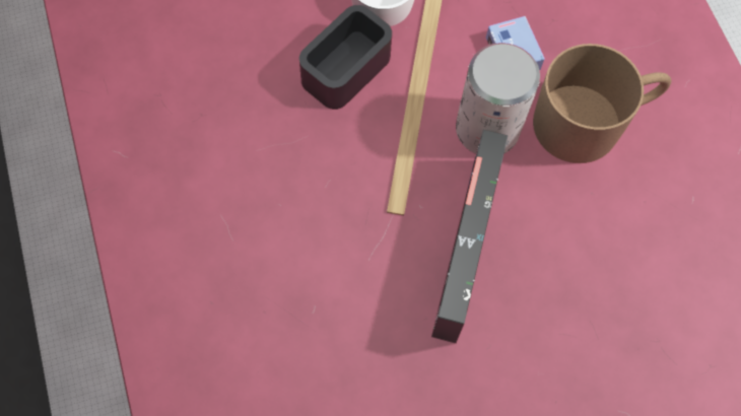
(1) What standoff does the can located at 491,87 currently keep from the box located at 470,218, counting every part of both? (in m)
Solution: 0.005
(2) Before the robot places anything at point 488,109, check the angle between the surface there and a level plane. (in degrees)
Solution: 90
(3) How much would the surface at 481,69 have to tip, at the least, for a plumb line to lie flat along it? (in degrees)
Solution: 90
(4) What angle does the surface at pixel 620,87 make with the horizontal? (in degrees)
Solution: 88
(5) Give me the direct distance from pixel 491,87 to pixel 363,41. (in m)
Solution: 0.200
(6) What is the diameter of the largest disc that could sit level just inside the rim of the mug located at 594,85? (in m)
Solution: 0.089
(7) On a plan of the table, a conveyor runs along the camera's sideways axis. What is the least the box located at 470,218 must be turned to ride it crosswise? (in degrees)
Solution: 12
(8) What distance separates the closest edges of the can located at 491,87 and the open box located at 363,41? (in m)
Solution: 0.095
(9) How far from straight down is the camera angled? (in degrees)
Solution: 21
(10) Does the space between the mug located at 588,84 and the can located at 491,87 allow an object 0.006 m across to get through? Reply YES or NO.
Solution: YES.
